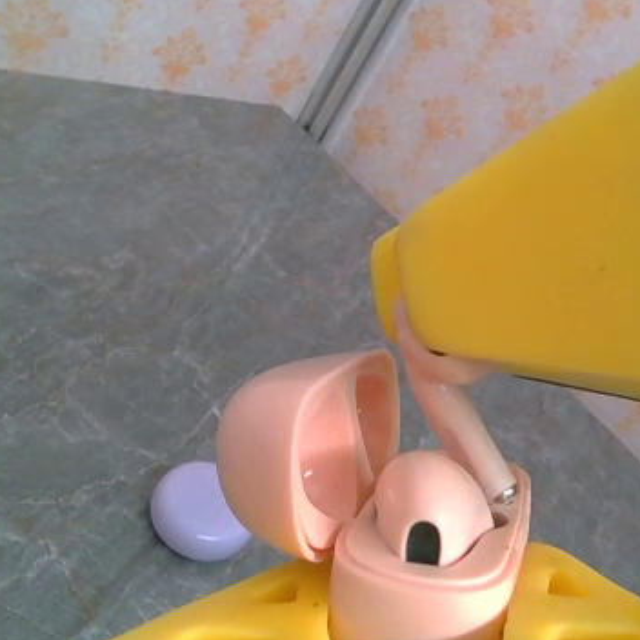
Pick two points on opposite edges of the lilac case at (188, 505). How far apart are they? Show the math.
Real size ≈ 4.6 cm
Edge pixels: (171, 471), (217, 560)
Size in pixels = √((217 − 171)² + (560 − 471)²) = 100 px
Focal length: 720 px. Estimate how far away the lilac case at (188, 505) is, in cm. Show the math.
Depth = focal length × real size ÷ size in pixels = 720 × 4.6 ÷ 100 = 33.1 cm
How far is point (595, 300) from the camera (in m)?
0.069
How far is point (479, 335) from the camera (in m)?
0.076
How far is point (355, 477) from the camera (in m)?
0.093
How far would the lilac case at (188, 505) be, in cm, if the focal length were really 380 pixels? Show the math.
Depth = focal length × real size ÷ size in pixels = 380 × 4.6 ÷ 100 = 17.5 cm
